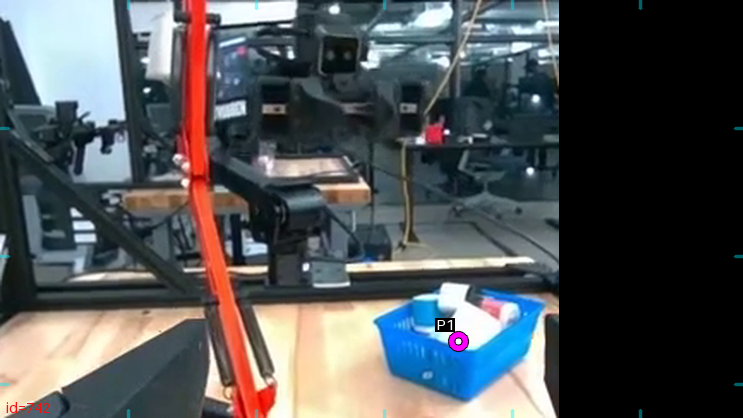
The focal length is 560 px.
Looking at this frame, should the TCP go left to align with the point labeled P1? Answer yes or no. No.
